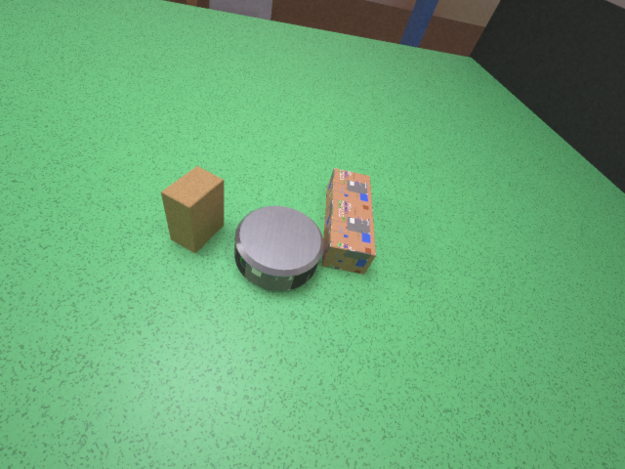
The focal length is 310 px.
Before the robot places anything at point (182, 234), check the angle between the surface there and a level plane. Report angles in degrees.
90 deg
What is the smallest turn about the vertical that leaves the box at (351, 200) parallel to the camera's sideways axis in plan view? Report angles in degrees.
86 deg
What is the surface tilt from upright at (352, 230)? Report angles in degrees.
90 deg
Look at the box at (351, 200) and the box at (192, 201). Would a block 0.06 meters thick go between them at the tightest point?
yes
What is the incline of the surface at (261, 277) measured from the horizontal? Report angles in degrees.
89 deg
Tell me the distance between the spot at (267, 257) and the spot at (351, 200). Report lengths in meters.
0.12 meters
